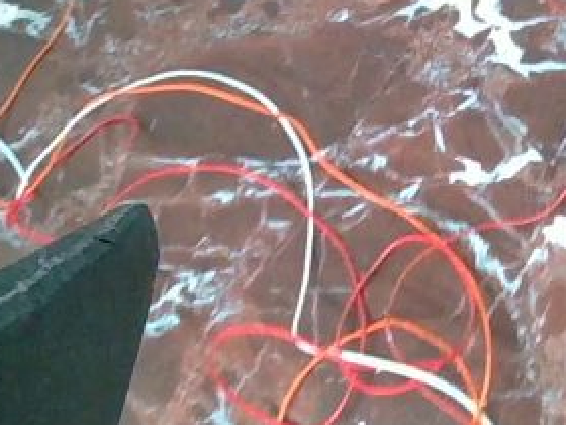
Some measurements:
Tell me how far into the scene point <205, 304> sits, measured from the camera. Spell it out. Forty centimetres
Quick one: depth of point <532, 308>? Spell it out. Thirty-three centimetres
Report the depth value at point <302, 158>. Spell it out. Thirty-nine centimetres
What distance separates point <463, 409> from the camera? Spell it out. Thirty-three centimetres
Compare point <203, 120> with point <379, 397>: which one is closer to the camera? Point <379, 397>
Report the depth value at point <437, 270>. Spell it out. Thirty-five centimetres
